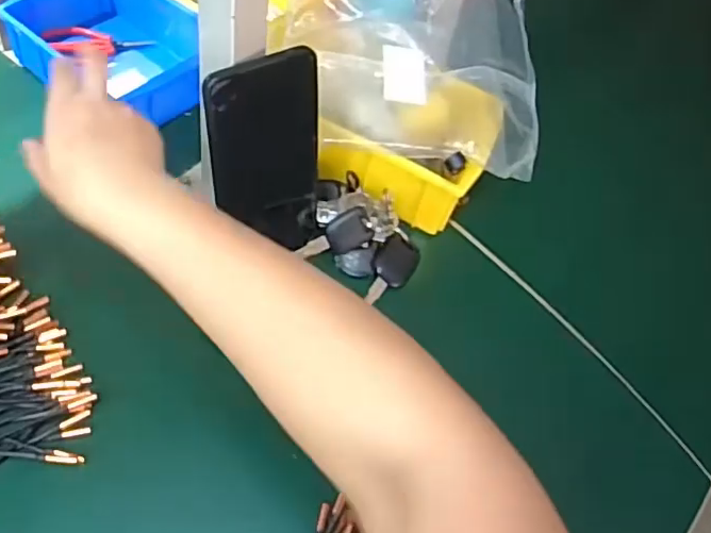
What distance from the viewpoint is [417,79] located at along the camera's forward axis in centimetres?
51.9

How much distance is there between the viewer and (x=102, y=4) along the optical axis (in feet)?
2.011

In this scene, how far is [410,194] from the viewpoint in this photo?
50.0cm

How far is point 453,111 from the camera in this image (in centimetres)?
56.2

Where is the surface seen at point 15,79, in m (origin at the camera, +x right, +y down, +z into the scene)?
(-0.319, -0.190, 0.553)

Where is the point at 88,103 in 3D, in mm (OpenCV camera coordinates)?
(-159, -103, 367)

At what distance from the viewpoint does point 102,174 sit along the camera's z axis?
0.338m

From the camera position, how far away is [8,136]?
517mm

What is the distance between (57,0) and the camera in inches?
22.33

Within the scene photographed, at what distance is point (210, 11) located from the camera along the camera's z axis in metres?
0.347

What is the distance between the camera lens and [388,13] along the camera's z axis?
0.528 meters
